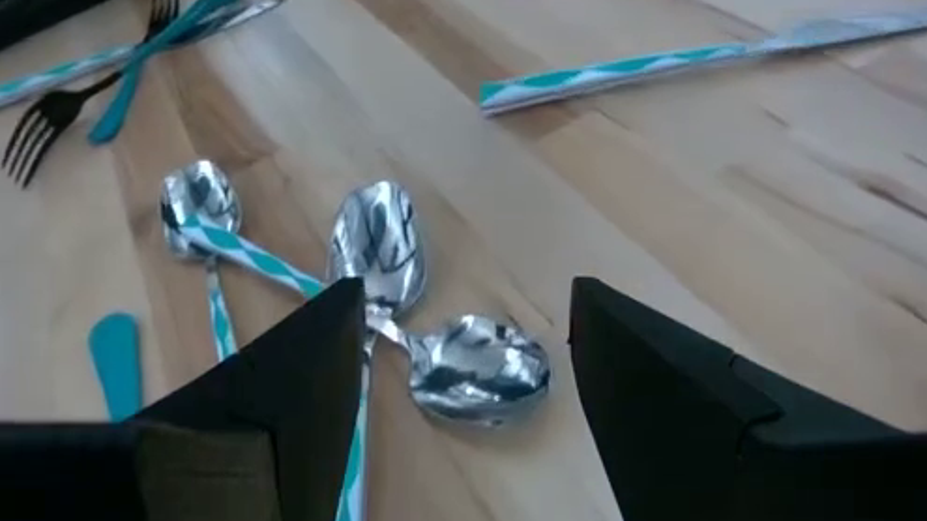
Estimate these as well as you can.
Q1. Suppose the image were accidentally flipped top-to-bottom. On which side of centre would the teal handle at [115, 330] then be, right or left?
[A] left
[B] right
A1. [A]

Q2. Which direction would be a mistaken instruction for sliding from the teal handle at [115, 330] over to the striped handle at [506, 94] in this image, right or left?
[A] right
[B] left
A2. [B]

